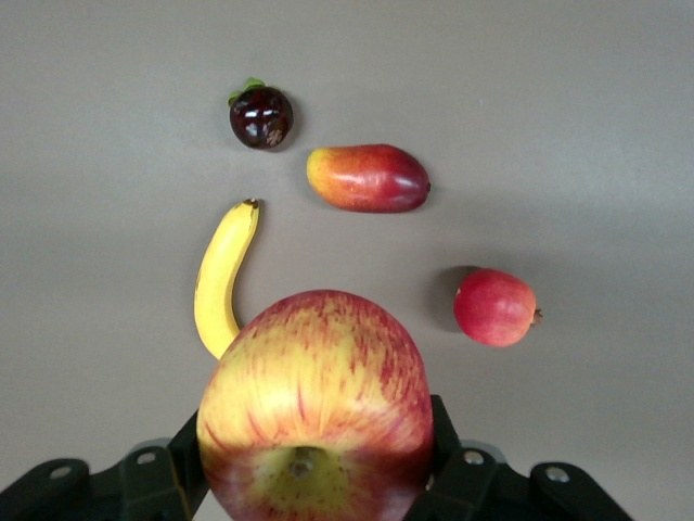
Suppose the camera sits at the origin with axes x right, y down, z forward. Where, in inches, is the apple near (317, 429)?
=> (-0.3, 1.6, 4.1)
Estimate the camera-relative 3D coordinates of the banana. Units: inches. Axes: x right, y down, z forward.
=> (-5.7, 1.6, 17.4)
